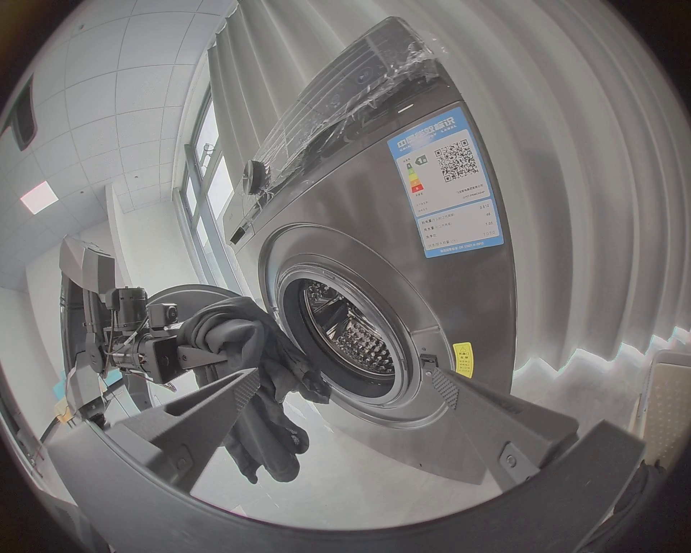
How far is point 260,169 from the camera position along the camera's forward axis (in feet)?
0.846

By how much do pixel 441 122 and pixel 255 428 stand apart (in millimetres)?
351

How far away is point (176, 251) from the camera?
268.3cm

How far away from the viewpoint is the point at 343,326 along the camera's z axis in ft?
2.200

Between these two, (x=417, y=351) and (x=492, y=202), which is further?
(x=417, y=351)

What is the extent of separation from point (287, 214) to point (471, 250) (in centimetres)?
23.8

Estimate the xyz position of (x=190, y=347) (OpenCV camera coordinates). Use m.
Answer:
(-0.185, 0.086, 0.176)

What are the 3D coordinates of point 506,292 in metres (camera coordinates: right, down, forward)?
(0.133, 0.013, 0.125)

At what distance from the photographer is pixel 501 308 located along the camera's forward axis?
13.1cm

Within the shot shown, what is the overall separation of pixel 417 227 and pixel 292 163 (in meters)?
0.168

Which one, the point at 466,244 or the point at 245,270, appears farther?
the point at 245,270

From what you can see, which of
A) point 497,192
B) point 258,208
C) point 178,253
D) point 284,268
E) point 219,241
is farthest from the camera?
point 178,253

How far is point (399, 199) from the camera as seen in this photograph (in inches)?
6.11

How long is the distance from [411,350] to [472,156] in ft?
0.723

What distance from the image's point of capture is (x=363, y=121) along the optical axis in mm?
139

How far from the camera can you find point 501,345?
13.9 cm

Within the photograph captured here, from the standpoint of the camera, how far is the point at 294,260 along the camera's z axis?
0.314 metres

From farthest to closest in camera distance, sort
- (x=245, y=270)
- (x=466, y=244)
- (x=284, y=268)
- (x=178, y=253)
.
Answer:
(x=178, y=253)
(x=245, y=270)
(x=284, y=268)
(x=466, y=244)

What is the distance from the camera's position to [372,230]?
0.186m

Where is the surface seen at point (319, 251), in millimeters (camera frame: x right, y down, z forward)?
(-36, -35, 261)

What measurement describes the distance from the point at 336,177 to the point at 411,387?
11.92 inches

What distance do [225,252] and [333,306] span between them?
7.417 ft

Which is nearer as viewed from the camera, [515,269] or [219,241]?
[515,269]
